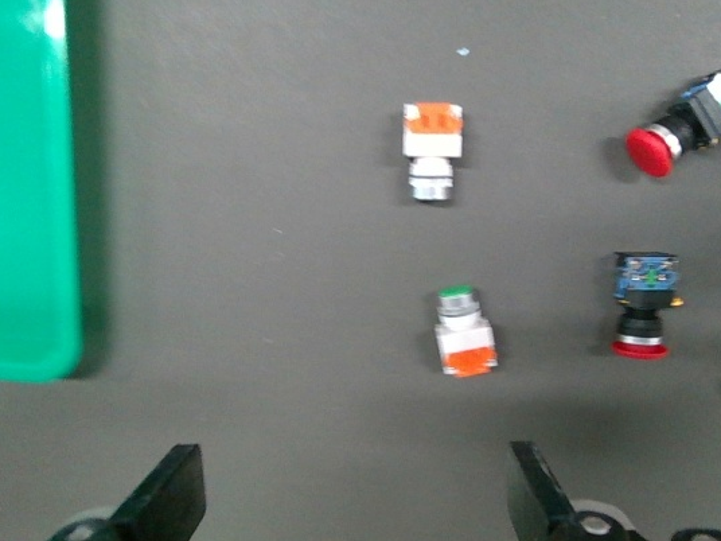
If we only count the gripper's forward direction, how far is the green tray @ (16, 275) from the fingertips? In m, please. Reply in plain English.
The green tray @ (16, 275) lies ahead of the gripper tips, along the gripper axis, by 0.239 m.

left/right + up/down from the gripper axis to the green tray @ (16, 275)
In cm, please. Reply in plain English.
The alignment correction needed for the green tray @ (16, 275) in the gripper frame is 27.8 cm left and 4.5 cm up.

